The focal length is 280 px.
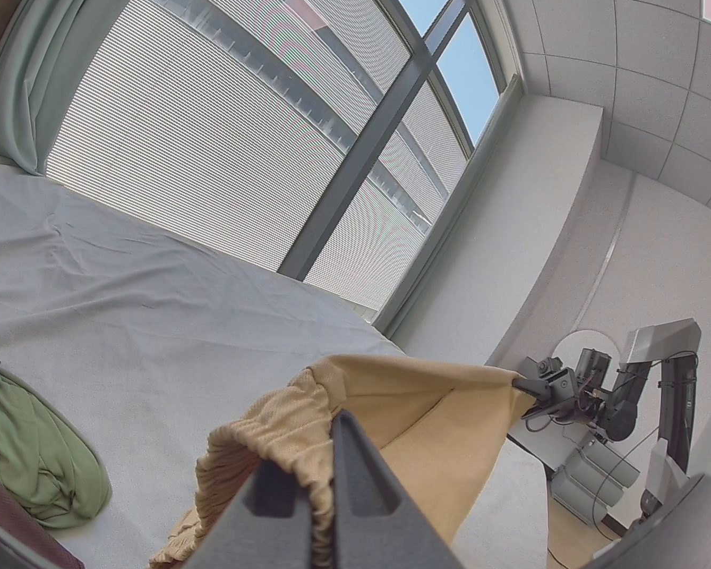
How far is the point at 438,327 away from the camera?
2166 millimetres

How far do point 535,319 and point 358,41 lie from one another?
262.1 centimetres

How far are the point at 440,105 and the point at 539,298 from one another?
6.293 ft

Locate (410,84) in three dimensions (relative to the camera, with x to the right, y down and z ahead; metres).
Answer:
(0.367, -1.199, 1.427)

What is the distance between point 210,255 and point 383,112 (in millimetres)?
1276

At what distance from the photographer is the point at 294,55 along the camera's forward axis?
100.6 cm

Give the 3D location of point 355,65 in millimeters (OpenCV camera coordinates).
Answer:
(36, -1195, 1252)

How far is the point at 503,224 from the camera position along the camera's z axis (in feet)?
6.881

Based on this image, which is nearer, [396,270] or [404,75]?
[404,75]

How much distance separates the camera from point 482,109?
2155 millimetres

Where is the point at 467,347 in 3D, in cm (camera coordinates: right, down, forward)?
(85.0, 47.3, 202.1)

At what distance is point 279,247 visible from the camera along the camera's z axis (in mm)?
1498

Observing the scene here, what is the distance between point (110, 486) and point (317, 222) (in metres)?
1.477

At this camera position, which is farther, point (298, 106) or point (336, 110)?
point (336, 110)

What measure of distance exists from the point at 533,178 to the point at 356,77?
1.685m

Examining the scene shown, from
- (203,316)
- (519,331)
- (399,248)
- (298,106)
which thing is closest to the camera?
(203,316)

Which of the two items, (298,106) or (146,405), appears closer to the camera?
(146,405)

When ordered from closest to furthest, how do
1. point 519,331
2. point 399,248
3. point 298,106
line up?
point 298,106, point 399,248, point 519,331

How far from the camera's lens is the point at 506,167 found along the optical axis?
217.0cm

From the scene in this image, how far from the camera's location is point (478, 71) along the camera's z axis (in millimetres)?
1926

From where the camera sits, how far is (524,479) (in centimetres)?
71.2

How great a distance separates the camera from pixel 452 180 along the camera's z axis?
2.206 metres

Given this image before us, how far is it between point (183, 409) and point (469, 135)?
2.674 meters
